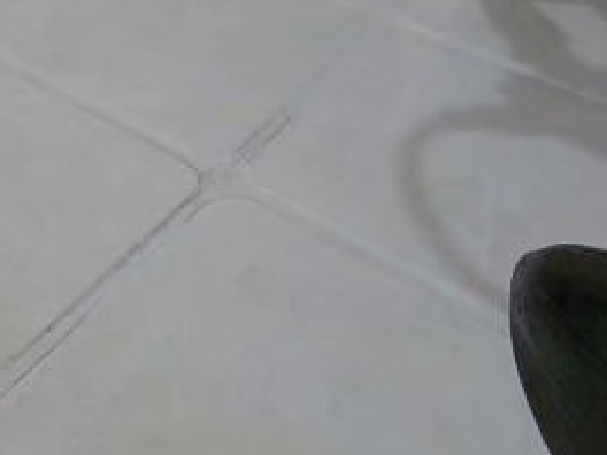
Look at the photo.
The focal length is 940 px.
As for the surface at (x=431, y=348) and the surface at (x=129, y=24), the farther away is the surface at (x=129, y=24).
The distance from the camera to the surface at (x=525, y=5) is 0.35 meters.
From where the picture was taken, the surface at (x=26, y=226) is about 0.22 meters away.
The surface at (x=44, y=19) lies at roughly 0.30 meters from the camera.
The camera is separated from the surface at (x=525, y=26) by 0.34 meters.
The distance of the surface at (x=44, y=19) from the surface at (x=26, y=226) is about 0.11 meters.
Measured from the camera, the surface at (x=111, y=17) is 0.31 meters away.
